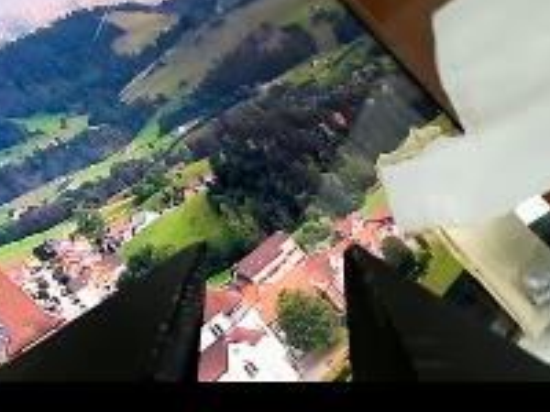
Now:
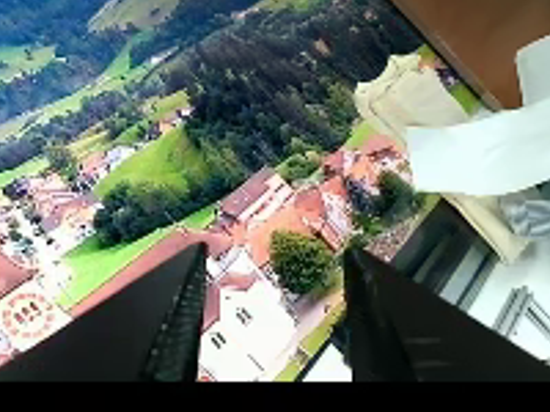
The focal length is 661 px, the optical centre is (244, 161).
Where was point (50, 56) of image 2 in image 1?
[84, 124]
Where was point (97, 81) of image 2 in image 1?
[126, 148]
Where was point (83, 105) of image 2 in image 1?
[113, 171]
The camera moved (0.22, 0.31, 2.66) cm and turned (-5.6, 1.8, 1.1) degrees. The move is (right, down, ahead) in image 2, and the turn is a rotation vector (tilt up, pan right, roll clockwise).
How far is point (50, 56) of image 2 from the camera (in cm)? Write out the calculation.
In image 1: (84, 124)
Lens distortion: small
Corrected for the turn = (84, 124) rotated by (5.6, -1.8, -1.1) degrees = (59, 61)
Shift in x = 59 - 50 = 9 px, too small to triangulate
Estimated depth ~ 79.2 cm
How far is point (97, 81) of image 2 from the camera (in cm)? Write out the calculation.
In image 1: (126, 148)
Lens distortion: small
Corrected for the turn = (126, 148) rotated by (5.6, -1.8, -1.1) degrees = (103, 85)
Shift in x = 103 - 97 = 6 px, too small to triangulate
Estimated depth ~ 80.0 cm
